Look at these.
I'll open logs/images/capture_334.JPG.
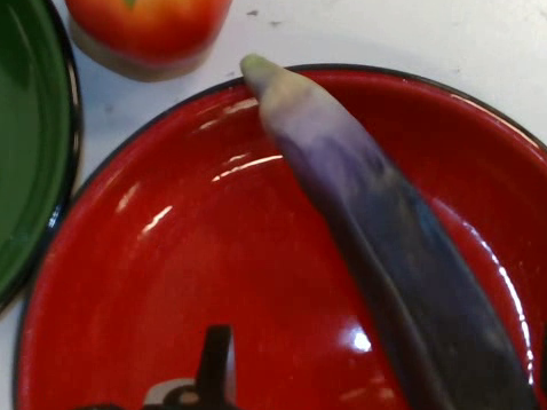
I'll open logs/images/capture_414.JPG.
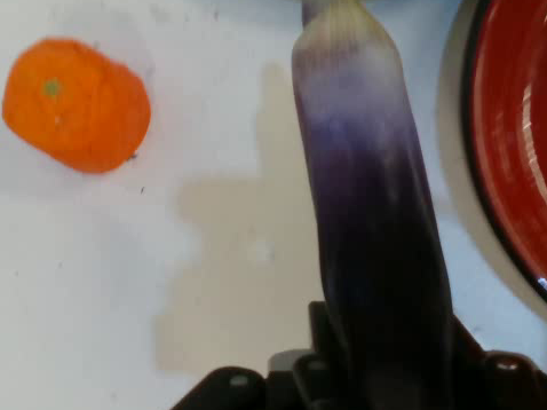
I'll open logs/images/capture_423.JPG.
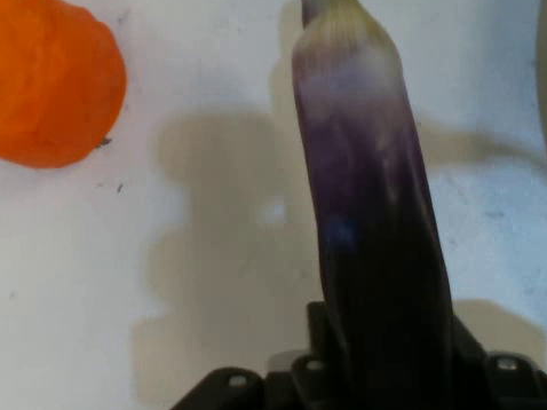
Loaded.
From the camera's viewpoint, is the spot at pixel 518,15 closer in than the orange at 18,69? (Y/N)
N.
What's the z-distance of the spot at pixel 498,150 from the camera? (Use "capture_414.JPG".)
The depth is 12.0 in.
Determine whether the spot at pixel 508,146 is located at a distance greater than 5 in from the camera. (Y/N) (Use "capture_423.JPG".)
Y.
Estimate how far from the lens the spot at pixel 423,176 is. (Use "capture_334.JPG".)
Somewhere near 12.1 in.
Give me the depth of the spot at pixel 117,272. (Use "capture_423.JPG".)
Roughly 9.9 in.
